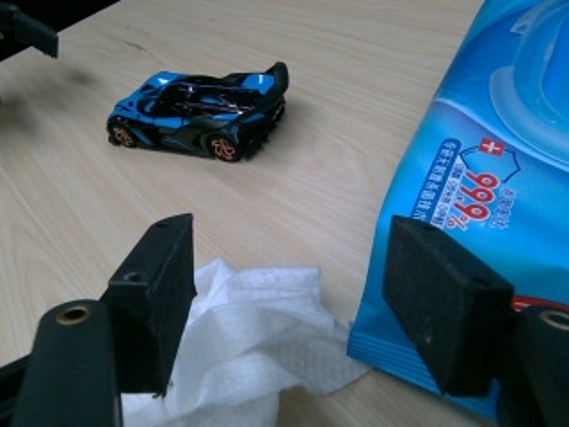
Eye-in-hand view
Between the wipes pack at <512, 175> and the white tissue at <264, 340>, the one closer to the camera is the wipes pack.
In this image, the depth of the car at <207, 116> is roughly 249 mm.
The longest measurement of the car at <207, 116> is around 131 mm.
